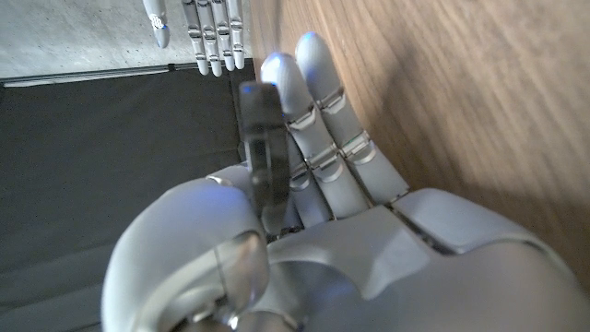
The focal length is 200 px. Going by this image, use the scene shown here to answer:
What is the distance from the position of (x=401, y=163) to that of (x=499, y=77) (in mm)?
56

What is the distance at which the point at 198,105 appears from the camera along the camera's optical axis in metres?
0.772

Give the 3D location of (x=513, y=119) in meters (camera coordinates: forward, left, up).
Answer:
(0.071, -0.077, 0.017)

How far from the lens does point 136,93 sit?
0.761 meters

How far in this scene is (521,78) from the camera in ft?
0.222

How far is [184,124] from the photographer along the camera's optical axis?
0.730 meters

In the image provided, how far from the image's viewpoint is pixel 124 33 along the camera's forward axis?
0.748m

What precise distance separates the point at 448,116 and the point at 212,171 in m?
0.666

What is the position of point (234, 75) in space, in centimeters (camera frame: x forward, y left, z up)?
(85.6, 23.3, 36.9)

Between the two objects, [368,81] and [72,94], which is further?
[72,94]

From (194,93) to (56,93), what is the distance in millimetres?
456

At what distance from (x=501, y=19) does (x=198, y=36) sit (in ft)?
1.142

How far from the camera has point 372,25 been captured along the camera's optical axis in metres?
0.133

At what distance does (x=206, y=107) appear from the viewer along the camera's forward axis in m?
0.774

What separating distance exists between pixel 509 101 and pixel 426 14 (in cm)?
5.4

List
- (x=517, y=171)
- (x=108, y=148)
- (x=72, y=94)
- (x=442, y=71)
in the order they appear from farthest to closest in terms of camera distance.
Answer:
(x=72, y=94), (x=108, y=148), (x=442, y=71), (x=517, y=171)

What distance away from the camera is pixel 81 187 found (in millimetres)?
601

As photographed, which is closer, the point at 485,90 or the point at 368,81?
the point at 485,90

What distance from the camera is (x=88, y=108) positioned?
0.713m

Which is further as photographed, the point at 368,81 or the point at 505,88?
the point at 368,81

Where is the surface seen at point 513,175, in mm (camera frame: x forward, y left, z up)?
(72, -79, -1)

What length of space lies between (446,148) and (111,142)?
87.9 cm

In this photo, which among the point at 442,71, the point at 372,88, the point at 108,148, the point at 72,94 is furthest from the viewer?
the point at 72,94
